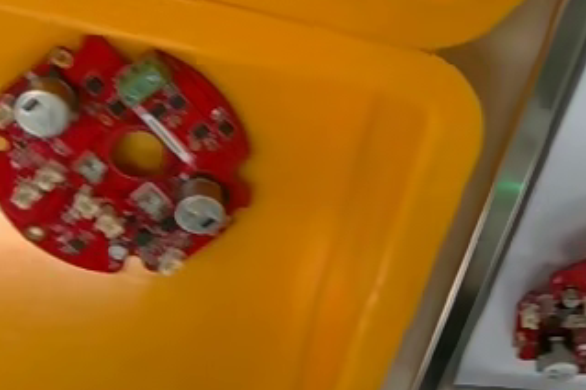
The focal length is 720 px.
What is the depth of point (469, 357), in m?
0.341
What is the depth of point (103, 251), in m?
0.275
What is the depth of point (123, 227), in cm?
27.1
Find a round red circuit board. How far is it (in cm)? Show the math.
Position in the image: (63, 172)
Opposite edges: (41, 61), (192, 255)
Apparent span = sqrt((192 - 41)^2 + (255 - 61)^2) = 246 px
Physical span: about 9.1 cm
Distance from the camera = focal length * physical span / apparent span = 720 * 9.1 / 246 = 26.6 cm
